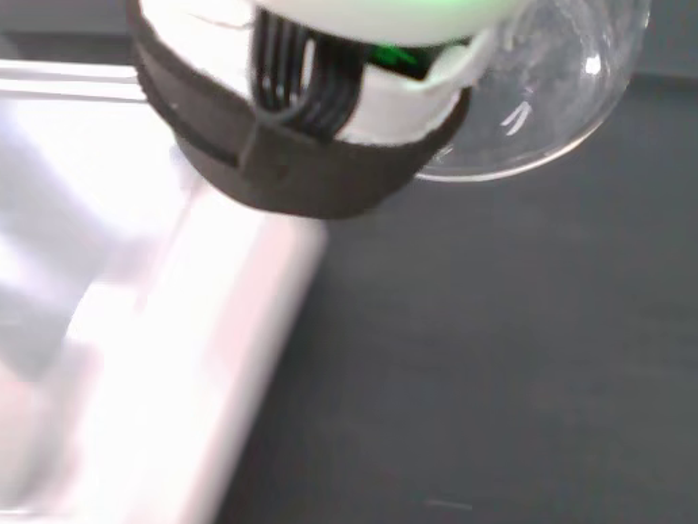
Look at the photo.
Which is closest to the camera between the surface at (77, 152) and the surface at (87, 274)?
Pretty sure it's the surface at (87, 274).

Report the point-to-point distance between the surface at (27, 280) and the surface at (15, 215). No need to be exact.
Looks like 4 cm.

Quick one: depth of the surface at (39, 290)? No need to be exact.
Its depth is about 31 cm.

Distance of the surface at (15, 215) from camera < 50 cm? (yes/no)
Yes

